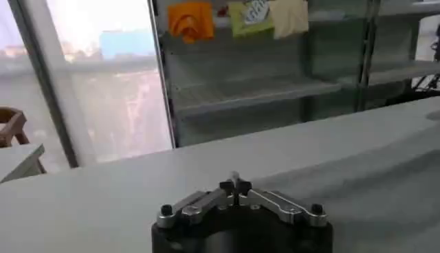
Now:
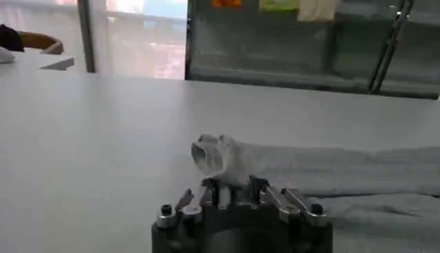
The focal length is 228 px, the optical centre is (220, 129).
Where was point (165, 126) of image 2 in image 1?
out of view
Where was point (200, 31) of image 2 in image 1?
[173, 68]
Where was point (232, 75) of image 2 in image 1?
[220, 108]
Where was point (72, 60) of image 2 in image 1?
[41, 147]
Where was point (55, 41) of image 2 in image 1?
[15, 113]
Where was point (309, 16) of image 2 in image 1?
[285, 31]
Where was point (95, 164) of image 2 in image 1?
out of view
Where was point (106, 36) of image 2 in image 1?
[73, 93]
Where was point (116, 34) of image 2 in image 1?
[83, 89]
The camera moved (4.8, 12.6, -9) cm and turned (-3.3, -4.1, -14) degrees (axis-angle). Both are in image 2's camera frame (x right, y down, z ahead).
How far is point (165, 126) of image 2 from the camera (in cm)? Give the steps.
Same point in image 1: out of view, so can't triangulate
Depth by eye ~ 33.9 cm
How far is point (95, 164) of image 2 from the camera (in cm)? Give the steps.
Same point in image 1: out of view, so can't triangulate
Depth by eye ~ 23.8 cm
